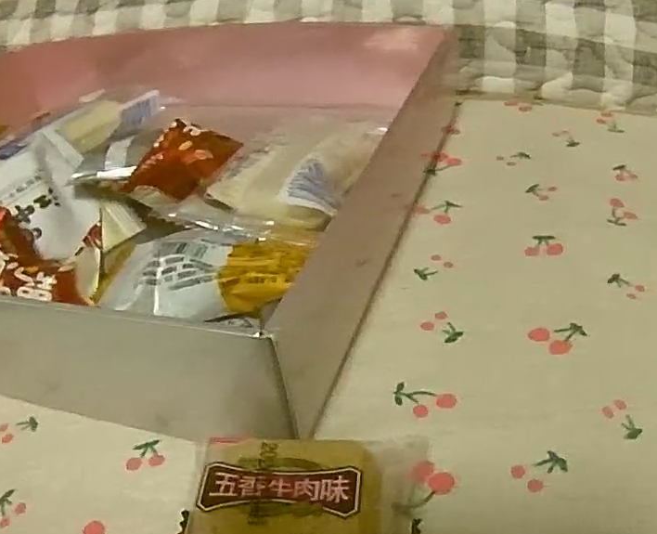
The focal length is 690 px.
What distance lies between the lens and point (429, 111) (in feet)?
0.869

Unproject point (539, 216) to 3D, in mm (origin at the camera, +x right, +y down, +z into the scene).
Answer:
(78, -20, 250)

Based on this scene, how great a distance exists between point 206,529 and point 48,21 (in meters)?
0.343

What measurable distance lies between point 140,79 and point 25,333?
215 millimetres

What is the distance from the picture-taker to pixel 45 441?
0.189 metres

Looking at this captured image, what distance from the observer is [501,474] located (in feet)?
0.542

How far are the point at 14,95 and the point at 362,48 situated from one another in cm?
20.5

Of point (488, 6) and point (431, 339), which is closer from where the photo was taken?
point (431, 339)

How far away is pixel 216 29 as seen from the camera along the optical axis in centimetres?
32.7

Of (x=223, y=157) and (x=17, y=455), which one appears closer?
(x=17, y=455)

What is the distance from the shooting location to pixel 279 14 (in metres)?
0.347

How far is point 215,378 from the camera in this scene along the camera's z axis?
0.524ft

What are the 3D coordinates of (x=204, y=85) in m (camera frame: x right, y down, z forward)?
(-0.063, -0.094, 0.344)

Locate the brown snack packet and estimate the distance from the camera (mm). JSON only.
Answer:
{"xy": [289, 525], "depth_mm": 139}

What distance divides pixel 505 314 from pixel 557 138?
0.119 metres

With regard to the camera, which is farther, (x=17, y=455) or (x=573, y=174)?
(x=573, y=174)

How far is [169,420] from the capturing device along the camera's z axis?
0.590ft

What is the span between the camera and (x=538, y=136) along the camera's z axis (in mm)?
296
